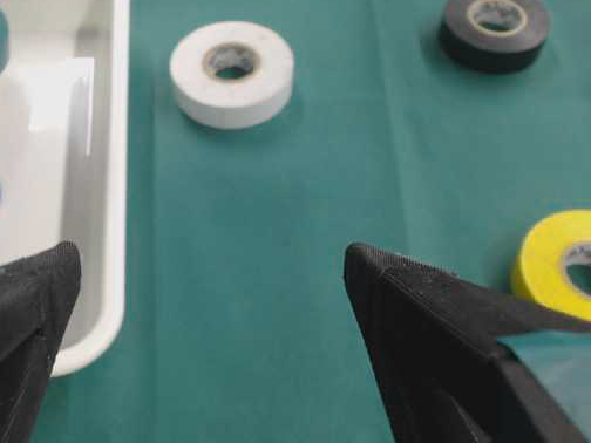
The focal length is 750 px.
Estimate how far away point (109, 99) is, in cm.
41.7
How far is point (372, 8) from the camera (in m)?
0.508
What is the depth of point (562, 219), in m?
0.381
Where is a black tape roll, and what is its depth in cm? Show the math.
Location: (495, 25)
Opposite edges: (443, 18), (545, 38)
Size in the image = √((545 − 443)² + (38 − 18)²) = 104 px
Physical size ≈ 6.3 cm
Depth = focal length × physical size / size in the image = 750 × 6.3 / 104 = 45.4 cm
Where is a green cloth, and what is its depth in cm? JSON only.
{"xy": [556, 354], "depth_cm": 9.5}
